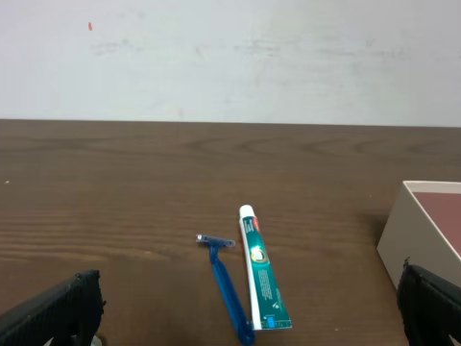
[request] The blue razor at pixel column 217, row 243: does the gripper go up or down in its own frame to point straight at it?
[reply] down
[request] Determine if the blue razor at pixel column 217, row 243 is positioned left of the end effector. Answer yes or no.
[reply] yes
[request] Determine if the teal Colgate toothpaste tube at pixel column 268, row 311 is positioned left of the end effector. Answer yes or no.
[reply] no
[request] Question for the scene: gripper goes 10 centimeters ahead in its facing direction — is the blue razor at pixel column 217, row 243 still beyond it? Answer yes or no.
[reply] yes
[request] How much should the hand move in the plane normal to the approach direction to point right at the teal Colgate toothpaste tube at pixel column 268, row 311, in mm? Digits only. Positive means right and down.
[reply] [21, 148]
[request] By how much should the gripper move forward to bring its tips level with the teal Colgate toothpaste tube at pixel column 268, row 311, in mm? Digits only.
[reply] 114
